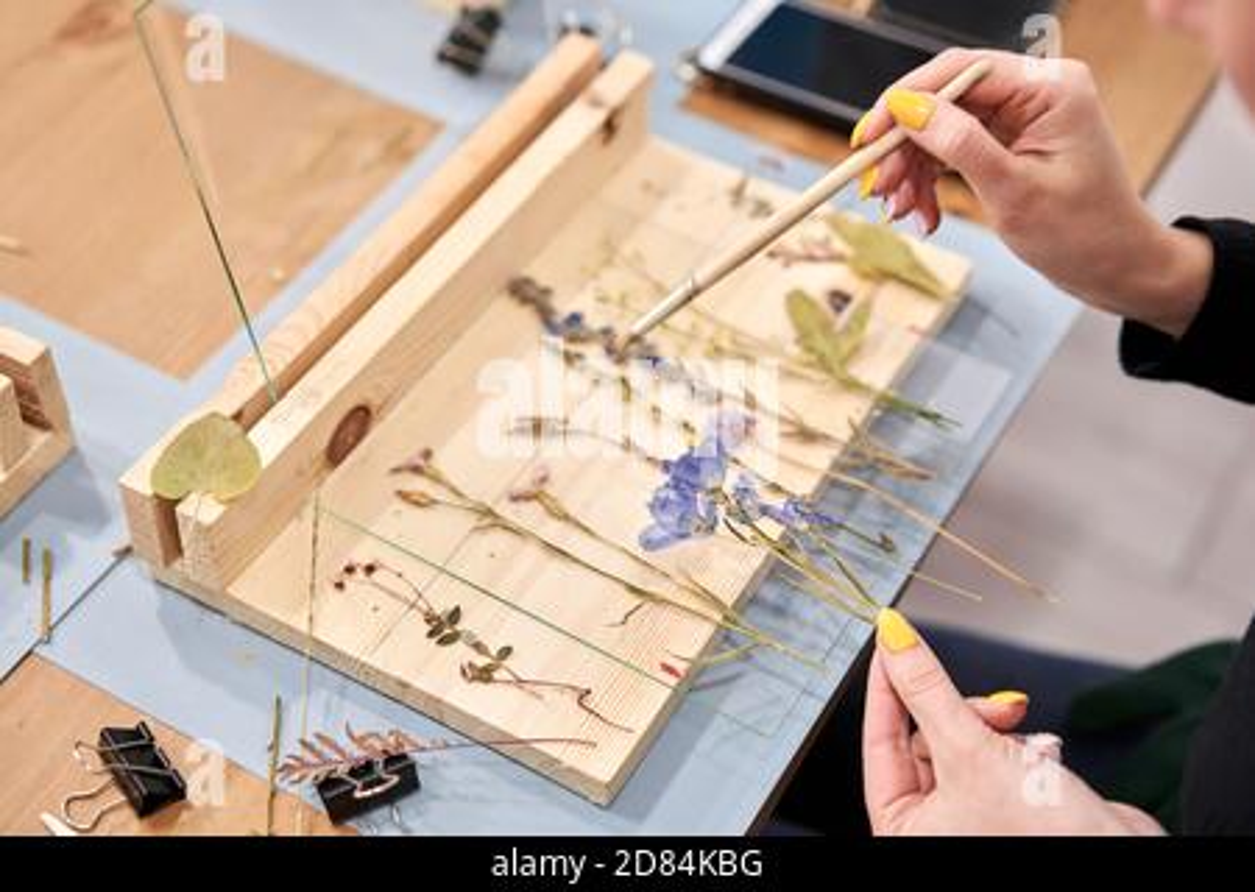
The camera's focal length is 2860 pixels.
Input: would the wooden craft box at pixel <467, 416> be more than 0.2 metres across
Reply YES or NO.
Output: YES.
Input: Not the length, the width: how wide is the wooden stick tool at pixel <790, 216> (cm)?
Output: 0.9 centimetres.
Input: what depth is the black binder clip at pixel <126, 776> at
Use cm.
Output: 120.4 centimetres.
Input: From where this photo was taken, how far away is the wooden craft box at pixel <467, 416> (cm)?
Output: 132.5 centimetres.
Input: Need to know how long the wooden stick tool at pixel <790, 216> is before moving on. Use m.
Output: 0.214 metres.
